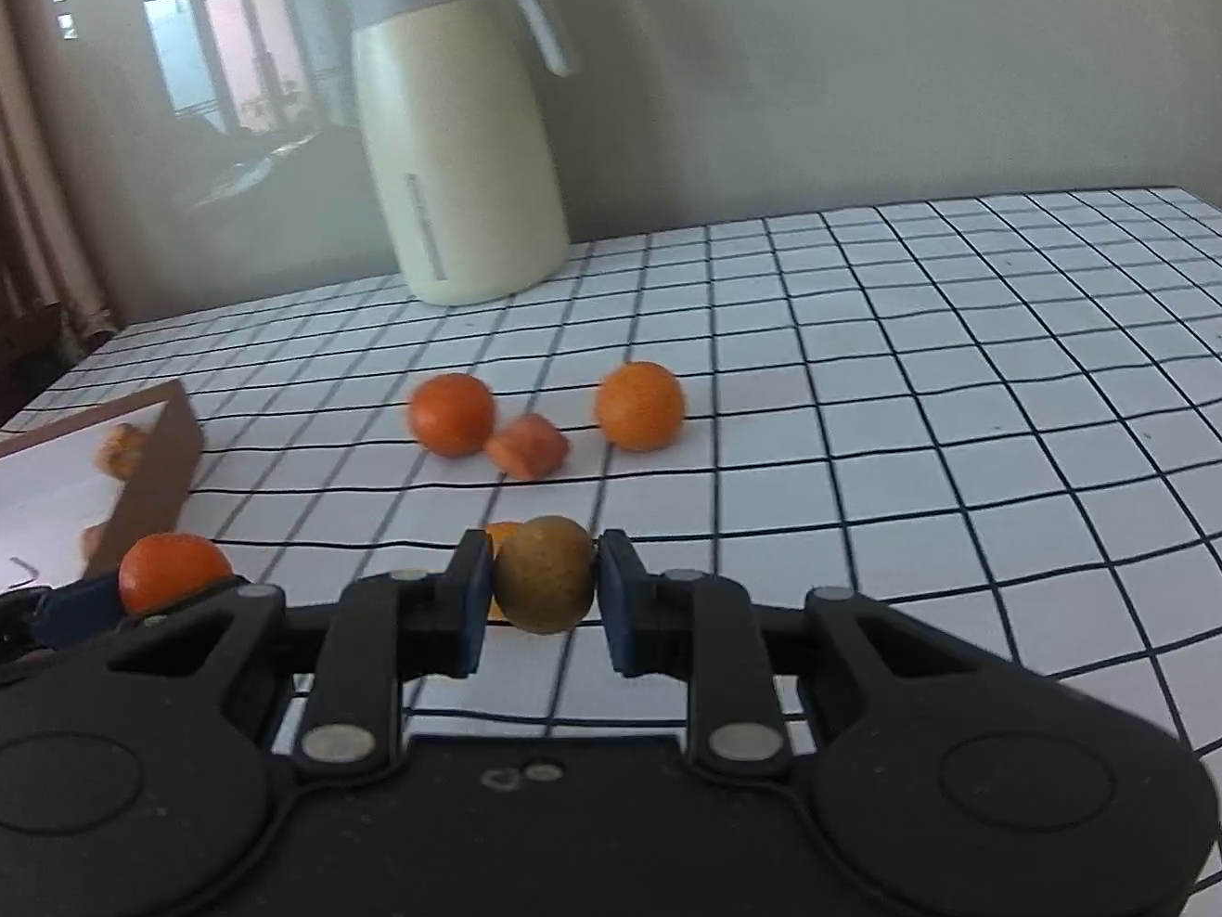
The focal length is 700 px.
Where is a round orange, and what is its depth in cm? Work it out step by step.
Pixel: (641, 399)
Opposite edges: (594, 406), (684, 406)
Size in the image = 684 - 594 = 90 px
Real size: about 3.8 cm
Depth = focal length * real size / size in the image = 700 * 3.8 / 90 = 29.6 cm
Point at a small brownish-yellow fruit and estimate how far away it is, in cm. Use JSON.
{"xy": [543, 566], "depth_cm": 12.6}
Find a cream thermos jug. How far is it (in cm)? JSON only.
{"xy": [450, 118], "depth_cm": 43.9}
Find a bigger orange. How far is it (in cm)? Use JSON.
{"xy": [167, 566], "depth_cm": 18.4}
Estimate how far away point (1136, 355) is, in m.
0.252
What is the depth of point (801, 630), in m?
0.084
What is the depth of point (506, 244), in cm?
48.0
